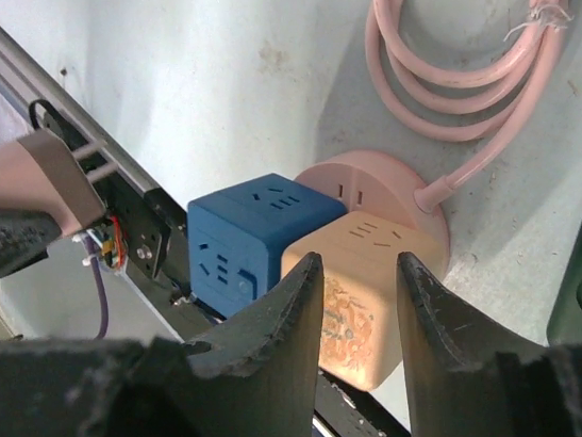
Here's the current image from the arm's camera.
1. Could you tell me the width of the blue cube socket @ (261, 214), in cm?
7.8 centimeters
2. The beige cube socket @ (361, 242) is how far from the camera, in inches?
8.1 inches
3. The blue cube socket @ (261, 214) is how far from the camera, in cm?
22.4 centimeters
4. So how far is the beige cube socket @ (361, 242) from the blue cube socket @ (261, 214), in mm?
54 millimeters
